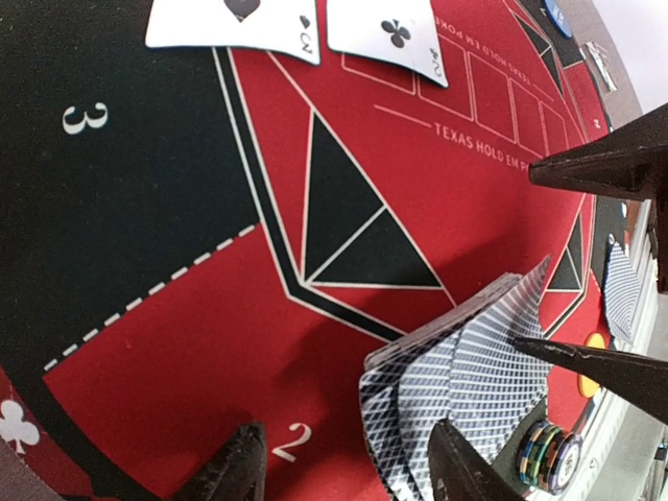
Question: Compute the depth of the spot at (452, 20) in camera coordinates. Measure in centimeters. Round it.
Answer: 15 centimeters.

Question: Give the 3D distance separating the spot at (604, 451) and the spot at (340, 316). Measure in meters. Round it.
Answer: 0.33 meters.

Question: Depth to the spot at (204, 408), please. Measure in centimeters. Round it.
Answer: 9 centimeters.

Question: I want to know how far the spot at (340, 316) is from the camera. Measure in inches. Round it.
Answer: 4 inches.

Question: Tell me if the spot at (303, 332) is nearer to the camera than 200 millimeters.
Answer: Yes.

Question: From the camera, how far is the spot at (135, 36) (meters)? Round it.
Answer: 0.08 meters.

